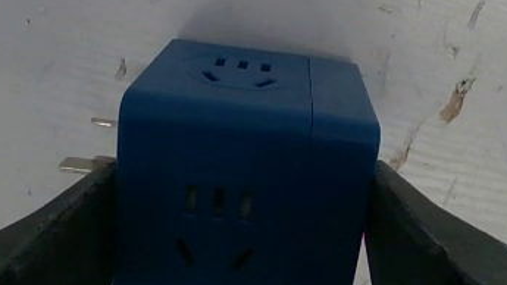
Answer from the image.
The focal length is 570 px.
Operator: fingers to the blue plug at x=249, y=147 how far
Robot: 2.5 centimeters.
